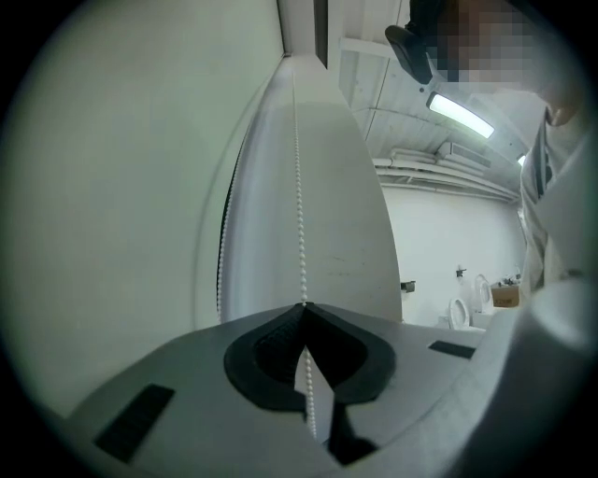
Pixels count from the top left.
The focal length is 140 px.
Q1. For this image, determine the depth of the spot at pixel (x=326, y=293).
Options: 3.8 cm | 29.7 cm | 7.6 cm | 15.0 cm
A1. 15.0 cm

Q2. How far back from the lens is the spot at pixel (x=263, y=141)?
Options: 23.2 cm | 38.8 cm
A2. 23.2 cm

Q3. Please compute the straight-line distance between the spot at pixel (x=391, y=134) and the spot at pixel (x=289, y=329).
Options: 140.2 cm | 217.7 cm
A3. 217.7 cm

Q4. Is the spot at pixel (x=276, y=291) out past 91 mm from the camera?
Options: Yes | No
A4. Yes

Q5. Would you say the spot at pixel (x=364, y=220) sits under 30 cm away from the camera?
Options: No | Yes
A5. Yes

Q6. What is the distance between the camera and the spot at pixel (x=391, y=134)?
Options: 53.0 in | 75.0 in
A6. 53.0 in

